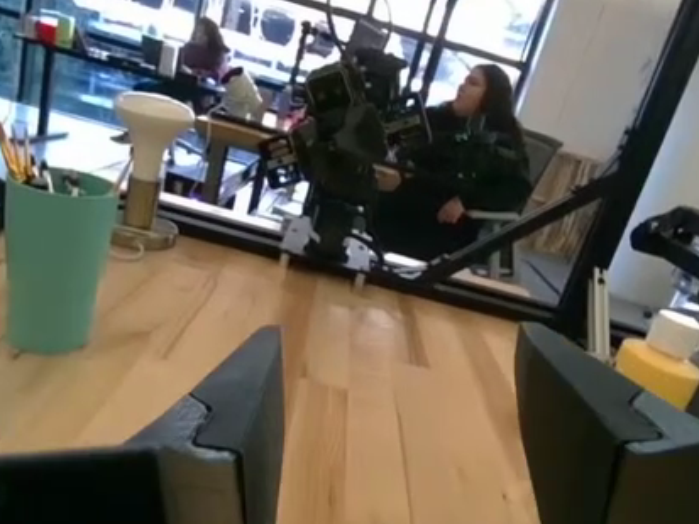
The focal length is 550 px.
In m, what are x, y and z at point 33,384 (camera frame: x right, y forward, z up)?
(-0.224, 0.384, -0.087)

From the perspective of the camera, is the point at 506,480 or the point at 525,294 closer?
the point at 506,480

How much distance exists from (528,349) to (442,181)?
6.770ft

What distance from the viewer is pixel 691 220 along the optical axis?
914 millimetres

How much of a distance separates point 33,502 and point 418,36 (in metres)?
4.219

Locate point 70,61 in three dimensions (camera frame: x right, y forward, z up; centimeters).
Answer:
(-207.7, 403.0, 149.2)

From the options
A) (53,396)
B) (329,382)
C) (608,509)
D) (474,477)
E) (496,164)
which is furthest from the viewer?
(496,164)

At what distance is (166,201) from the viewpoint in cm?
82.5

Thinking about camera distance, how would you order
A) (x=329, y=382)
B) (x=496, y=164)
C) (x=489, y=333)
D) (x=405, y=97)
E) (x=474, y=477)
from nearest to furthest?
(x=474, y=477) < (x=329, y=382) < (x=405, y=97) < (x=489, y=333) < (x=496, y=164)

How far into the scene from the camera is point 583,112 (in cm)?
407.2

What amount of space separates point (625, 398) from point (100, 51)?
183.60 inches

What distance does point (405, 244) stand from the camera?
7.214 feet

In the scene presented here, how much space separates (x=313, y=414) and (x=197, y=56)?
12.640 ft

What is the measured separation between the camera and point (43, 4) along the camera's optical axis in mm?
3983

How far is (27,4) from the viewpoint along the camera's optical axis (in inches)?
157.26

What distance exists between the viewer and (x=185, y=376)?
0.446 meters

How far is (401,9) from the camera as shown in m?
3.855

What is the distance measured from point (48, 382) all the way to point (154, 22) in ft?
14.002

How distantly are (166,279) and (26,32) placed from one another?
13.689 feet

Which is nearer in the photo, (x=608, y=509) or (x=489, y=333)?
(x=608, y=509)

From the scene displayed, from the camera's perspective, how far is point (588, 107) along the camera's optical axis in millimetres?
4065

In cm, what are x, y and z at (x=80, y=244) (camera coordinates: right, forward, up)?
(-19.7, 39.8, 1.3)

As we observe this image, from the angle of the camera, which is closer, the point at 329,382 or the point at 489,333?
the point at 329,382
